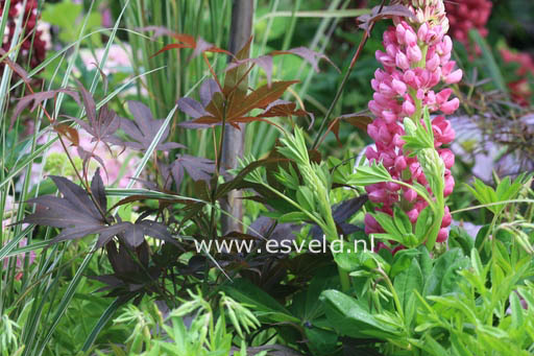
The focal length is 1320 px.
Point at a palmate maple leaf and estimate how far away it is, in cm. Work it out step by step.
Pixel: (240, 105)
Opposite edges: (184, 112), (307, 112)
Size in pixels = 307 - 184 = 123 px
Real size ≈ 9.9 cm
Distance from the camera = focal length × real size / size in pixels = 1320 × 9.9 / 123 = 106.2 cm
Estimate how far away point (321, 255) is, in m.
1.06
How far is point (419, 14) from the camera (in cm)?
105.1
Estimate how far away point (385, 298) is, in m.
1.00
